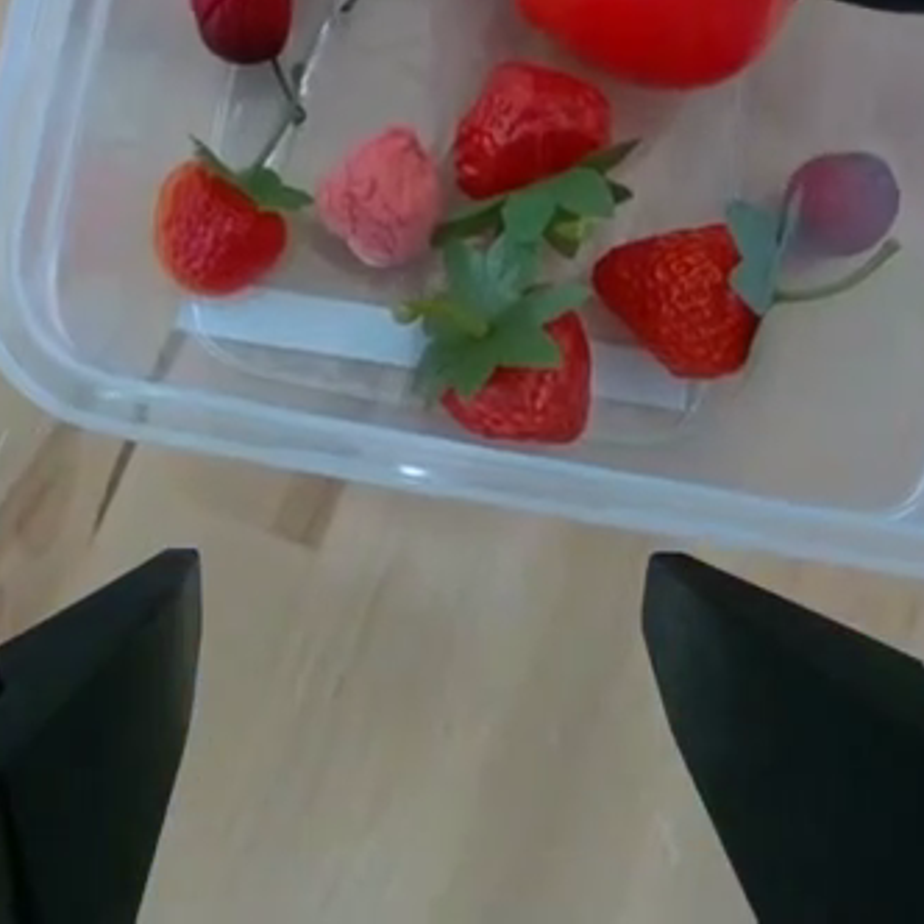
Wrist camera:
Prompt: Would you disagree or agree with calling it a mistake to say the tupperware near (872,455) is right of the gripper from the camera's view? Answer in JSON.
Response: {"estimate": "disagree"}

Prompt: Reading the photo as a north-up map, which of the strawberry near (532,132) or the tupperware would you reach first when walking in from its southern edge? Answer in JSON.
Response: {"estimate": "the tupperware"}

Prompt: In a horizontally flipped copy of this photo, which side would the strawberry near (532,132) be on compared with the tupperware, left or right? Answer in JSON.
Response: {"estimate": "right"}

